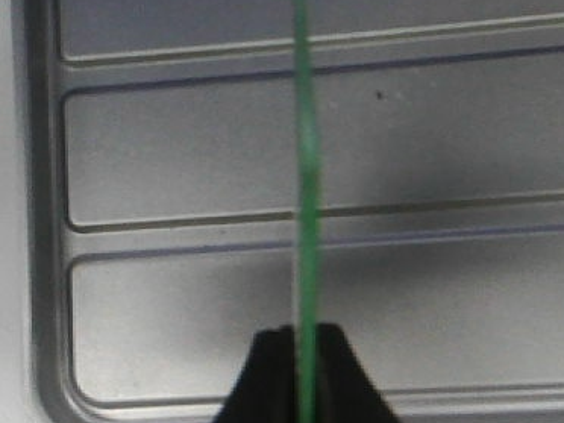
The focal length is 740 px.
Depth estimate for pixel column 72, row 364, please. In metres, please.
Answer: 0.192 metres
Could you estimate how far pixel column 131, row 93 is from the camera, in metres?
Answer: 0.196 metres
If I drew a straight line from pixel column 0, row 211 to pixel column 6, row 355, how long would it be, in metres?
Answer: 0.037 metres
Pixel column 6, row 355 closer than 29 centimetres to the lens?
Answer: yep
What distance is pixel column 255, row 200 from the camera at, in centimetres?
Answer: 19.0 centimetres
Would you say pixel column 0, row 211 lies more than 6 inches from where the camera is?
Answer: yep
